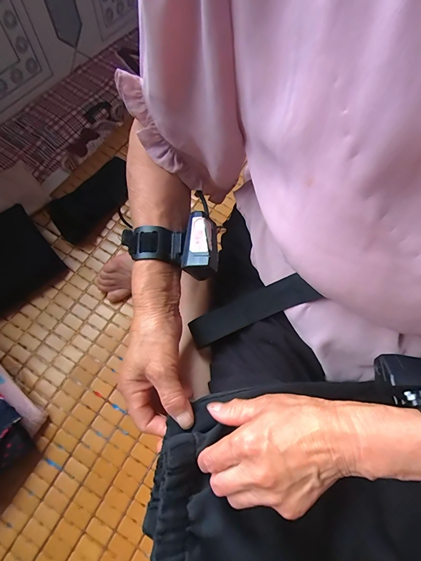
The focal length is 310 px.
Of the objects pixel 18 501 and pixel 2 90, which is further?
pixel 2 90

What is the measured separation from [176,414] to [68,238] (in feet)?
1.35

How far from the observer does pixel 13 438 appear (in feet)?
1.30

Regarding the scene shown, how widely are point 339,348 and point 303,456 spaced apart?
0.13 meters

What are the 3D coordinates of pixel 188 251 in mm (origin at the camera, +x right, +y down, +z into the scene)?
(-22, -29, 310)

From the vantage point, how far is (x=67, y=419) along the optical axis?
0.44 meters

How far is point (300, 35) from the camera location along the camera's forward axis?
143mm

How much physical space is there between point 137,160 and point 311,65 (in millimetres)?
222

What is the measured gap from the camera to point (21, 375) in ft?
1.52

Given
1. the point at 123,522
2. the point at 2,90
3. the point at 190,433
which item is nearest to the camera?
the point at 190,433

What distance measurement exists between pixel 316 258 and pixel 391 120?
9.3cm

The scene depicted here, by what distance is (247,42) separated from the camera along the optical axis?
167 mm

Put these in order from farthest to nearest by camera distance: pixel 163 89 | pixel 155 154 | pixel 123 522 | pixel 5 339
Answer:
pixel 5 339 > pixel 123 522 > pixel 155 154 > pixel 163 89

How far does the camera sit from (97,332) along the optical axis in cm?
50.0

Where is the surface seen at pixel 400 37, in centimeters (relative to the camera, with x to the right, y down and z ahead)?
(7.4, -9.4, 11.9)

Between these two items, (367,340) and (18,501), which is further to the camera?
(18,501)

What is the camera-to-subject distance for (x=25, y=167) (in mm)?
581

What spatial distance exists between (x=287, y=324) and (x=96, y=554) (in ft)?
1.25

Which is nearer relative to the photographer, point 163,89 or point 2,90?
point 163,89

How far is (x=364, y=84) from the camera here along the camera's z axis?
13.4 centimetres

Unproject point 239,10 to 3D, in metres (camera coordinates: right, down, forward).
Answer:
(0.015, -0.139, 0.157)

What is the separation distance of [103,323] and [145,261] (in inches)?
9.71

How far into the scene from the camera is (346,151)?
0.512ft
